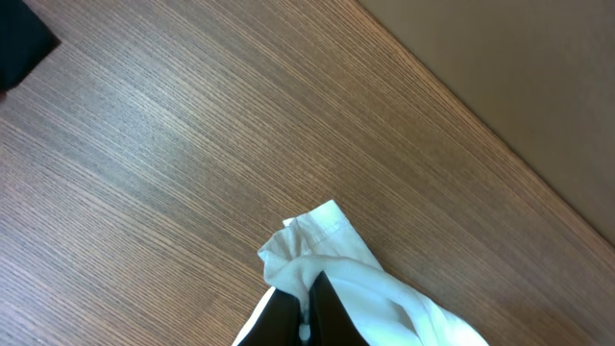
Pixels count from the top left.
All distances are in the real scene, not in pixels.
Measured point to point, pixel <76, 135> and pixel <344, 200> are 22 cm apart.
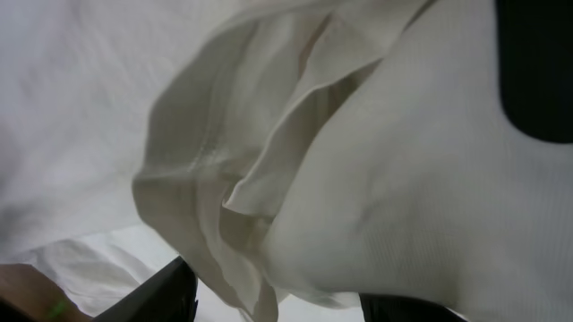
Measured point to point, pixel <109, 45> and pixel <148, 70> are 2 cm apart.
